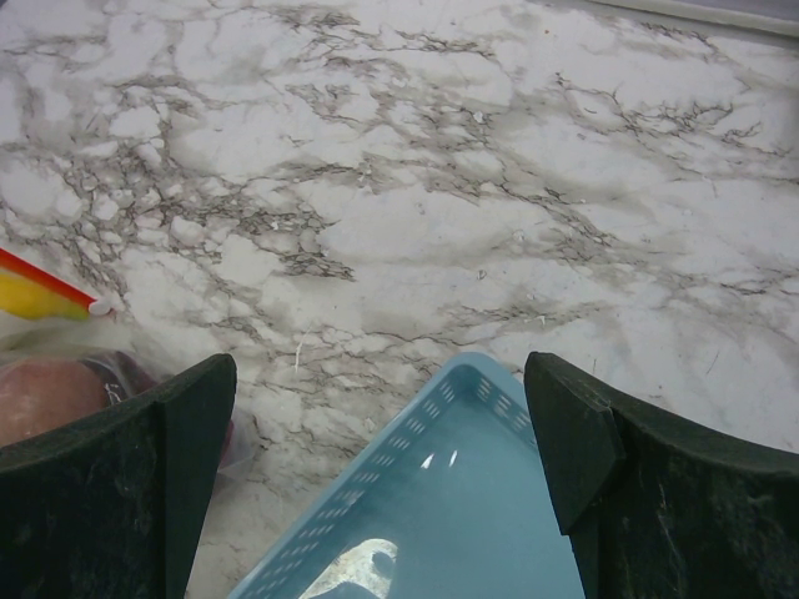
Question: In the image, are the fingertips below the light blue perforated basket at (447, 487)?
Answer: No

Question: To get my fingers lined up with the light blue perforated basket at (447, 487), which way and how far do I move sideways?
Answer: Right 39 millimetres

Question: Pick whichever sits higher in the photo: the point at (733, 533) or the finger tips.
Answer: The finger tips

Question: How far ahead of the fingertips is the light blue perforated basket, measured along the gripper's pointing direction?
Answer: 36 millimetres

